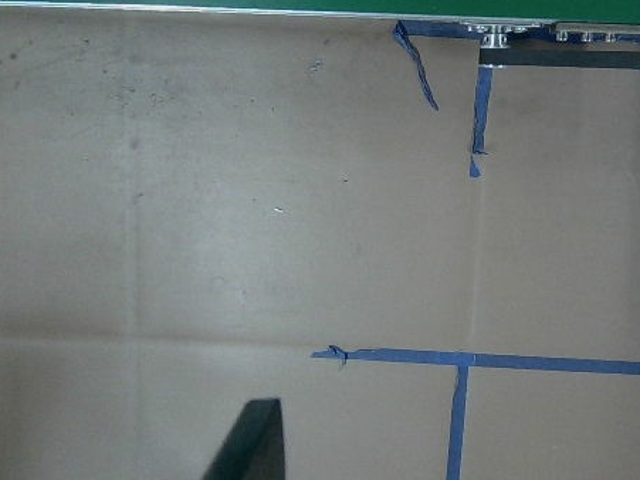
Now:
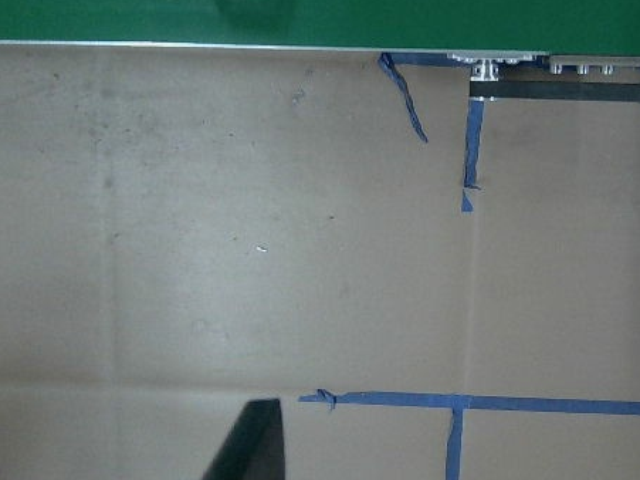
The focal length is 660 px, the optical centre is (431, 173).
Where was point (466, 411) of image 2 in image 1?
[471, 368]
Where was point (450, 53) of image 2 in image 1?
[463, 19]
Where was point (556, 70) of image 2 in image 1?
[562, 37]
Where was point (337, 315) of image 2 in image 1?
[349, 275]
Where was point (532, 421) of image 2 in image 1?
[534, 379]
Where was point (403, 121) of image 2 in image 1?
[416, 89]
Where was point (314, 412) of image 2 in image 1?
[325, 368]
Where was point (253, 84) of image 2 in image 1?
[274, 52]
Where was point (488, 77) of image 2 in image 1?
[497, 45]
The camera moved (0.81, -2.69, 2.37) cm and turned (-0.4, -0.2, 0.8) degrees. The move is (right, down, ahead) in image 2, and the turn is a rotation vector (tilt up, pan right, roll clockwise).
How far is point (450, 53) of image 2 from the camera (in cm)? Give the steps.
Match in image 1: (463, 19)
Lens distortion: small
Corrected for the turn = (463, 19) rotated by (0.4, 0.2, -0.8) degrees = (463, 14)
Shift in y = 14 - 53 = -39 px
Pixels from centre = 14 - 173 = -159 px
Depth = (focal length × move down - pixels from centre × move ahead) / shift = (660 × (-2.69) - (-159) × 2.37) / (-39) = (-1775.4 - (-376.83)) / (-39) = -1398.57 / (-39) = 35.9 cm
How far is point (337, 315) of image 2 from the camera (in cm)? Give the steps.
Match in image 1: (349, 275)
Lens distortion: small
Corrected for the turn = (349, 275) rotated by (0.4, 0.2, -0.8) degrees = (353, 271)
Shift in y = 271 - 315 = -44 px
Pixels from centre = 271 - 173 = 98 px
Depth = (focal length × move down - pixels from centre × move ahead) / shift = (660 × (-2.69) - 98 × 2.37) / (-44) = (-1775.4 - 232.26) / (-44) = -2007.66 / (-44) = 45.6 cm
